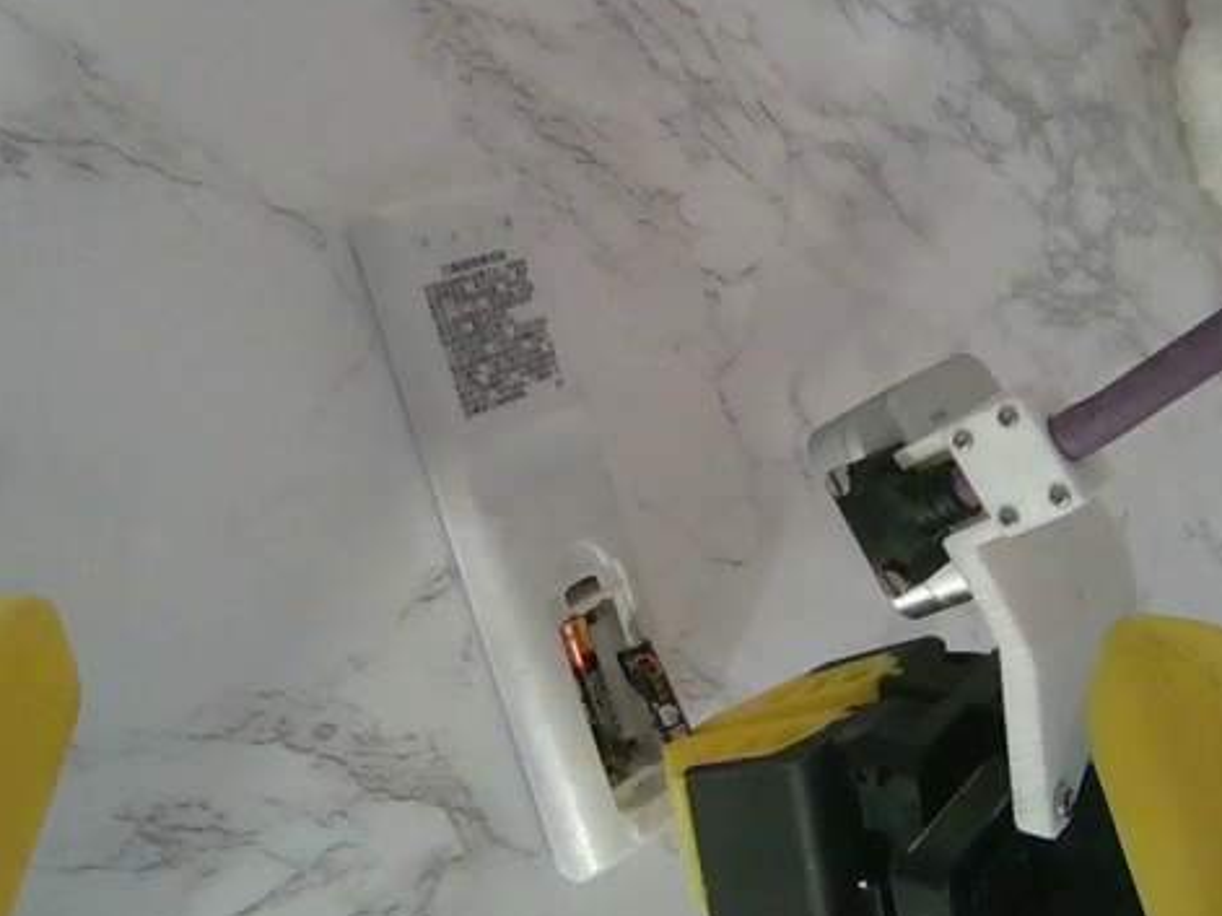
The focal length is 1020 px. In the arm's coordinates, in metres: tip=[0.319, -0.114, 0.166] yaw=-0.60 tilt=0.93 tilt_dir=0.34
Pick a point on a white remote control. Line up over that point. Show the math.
White remote control: pixel (486, 481)
Where the gripper would land: (127, 586)
Offset right in the picture: about 0.078 m
Offset up in the picture: about 0.026 m
Picture right, in the arm's axes = (cos(yaw), sin(yaw)) = (cos(-0.60), sin(-0.60)) = (0.825, -0.565)
Picture up, in the arm's axes = (-sin(yaw), cos(yaw)) = (0.565, 0.825)
Move = offset right * picture right + offset up * picture up = 0.078 * (0.825, -0.565) + 0.026 * (0.565, 0.825) = (0.079, -0.023) m
New position = tip + move = (0.319, -0.114) + (0.079, -0.023) = (0.398, -0.137) m
Distance to move = sqrt(0.079^2 + (-0.023)^2) = 0.082 m
Already lined up (within 0.02 m)? 0.082 >= 0.02, so no
